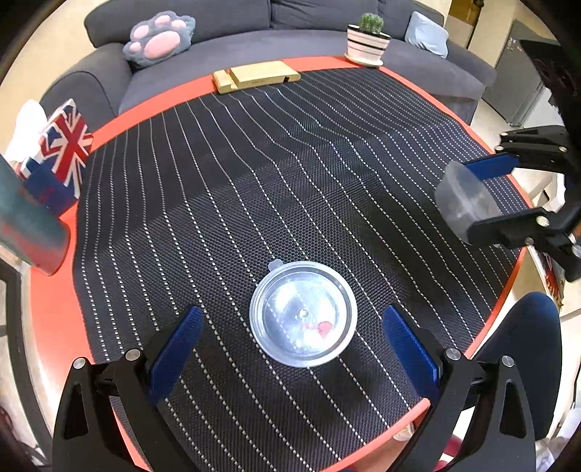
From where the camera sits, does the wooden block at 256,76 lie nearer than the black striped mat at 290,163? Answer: no
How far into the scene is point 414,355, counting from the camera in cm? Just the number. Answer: 7
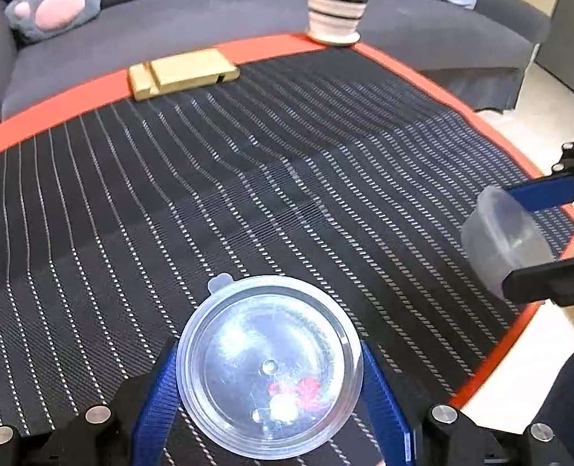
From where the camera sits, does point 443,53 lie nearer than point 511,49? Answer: yes
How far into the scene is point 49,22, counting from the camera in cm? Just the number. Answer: 61
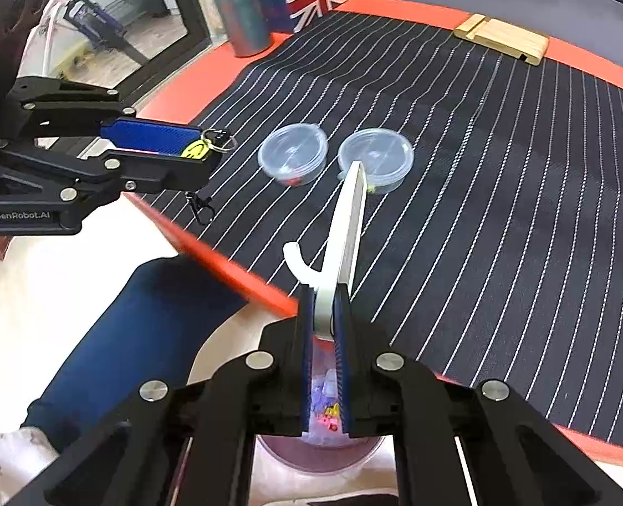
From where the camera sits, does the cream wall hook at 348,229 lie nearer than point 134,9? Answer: yes
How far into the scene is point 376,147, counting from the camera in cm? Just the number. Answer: 27
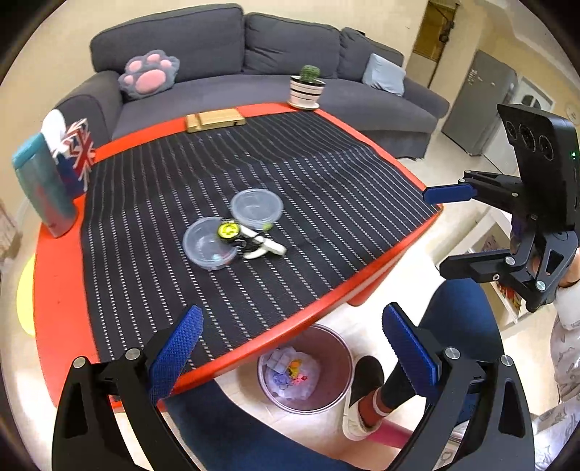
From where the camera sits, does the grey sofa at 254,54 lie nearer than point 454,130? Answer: yes
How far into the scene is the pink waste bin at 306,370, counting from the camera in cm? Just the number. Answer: 57
